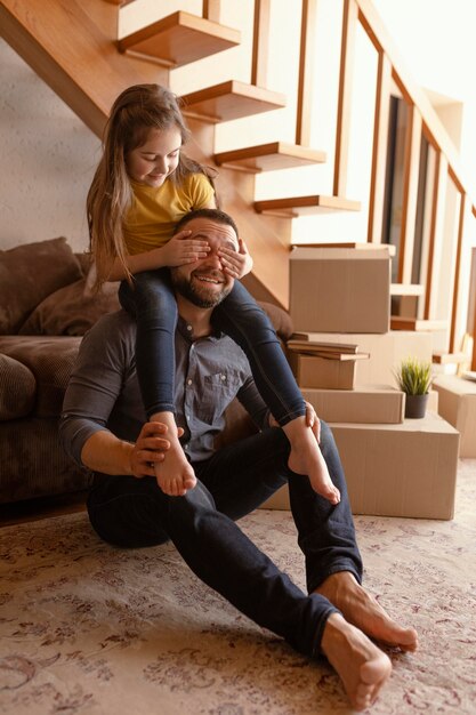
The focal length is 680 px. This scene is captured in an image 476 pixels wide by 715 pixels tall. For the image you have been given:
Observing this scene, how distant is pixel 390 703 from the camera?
1.10 meters

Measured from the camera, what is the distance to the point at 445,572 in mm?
1632

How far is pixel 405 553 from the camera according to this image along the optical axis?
174 cm

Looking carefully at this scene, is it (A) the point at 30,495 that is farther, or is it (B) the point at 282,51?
(B) the point at 282,51

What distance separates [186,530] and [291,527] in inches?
27.9

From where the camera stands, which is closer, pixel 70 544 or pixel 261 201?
pixel 70 544

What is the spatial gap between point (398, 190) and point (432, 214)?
1619mm

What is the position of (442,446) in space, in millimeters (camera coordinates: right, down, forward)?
(599, 259, 2000)

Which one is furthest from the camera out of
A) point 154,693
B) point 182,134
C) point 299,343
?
point 299,343

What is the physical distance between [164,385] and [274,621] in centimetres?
49

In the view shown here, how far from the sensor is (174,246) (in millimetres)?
1566

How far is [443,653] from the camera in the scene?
125cm

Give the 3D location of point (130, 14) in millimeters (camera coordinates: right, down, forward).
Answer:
(-497, -1589, 3162)

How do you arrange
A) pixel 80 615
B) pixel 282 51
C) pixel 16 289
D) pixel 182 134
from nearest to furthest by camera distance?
pixel 80 615 < pixel 182 134 < pixel 16 289 < pixel 282 51

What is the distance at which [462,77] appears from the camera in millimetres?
4578

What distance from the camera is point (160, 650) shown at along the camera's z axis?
123cm

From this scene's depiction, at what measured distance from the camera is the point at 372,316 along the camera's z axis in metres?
2.27

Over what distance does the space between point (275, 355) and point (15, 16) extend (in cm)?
146

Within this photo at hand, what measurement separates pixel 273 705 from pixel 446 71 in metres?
4.40

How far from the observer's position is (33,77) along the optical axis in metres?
3.01

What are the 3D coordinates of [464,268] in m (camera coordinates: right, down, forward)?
(1.20, -0.47, 3.62)

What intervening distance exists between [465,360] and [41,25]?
2.45m

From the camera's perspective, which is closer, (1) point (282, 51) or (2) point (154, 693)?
(2) point (154, 693)
